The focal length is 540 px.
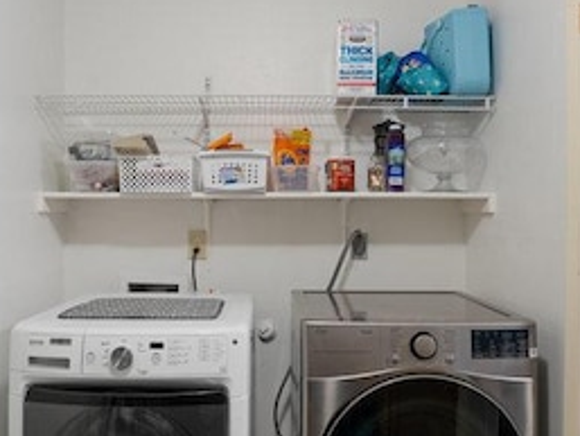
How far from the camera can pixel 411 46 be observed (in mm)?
2347

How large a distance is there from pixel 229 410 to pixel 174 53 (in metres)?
1.47

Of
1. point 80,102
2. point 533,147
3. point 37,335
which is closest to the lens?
point 37,335

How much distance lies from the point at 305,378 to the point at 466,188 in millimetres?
1143

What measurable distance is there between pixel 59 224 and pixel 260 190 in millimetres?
881

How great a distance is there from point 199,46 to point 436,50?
96 cm

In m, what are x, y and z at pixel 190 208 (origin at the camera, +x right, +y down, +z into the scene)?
(-0.43, -0.04, 2.25)

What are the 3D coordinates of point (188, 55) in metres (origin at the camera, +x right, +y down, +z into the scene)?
(-0.44, -0.68, 2.25)

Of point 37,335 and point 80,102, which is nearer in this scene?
point 37,335

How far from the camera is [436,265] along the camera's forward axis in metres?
2.34

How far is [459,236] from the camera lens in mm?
2347

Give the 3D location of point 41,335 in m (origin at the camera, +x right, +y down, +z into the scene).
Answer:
(-0.70, 0.33, 1.48)

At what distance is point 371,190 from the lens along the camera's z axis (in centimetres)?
211

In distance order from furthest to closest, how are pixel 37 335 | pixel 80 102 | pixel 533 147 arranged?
pixel 80 102, pixel 533 147, pixel 37 335

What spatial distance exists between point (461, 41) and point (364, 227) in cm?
80

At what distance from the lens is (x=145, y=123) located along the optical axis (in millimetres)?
2239

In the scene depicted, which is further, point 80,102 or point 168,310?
point 80,102

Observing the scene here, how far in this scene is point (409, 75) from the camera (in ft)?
6.70

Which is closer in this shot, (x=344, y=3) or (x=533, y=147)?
(x=533, y=147)

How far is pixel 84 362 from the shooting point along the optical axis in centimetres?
146

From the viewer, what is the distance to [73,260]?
87.6 inches

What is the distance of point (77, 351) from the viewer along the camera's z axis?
1466 millimetres

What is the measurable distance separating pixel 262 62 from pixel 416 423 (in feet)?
4.93
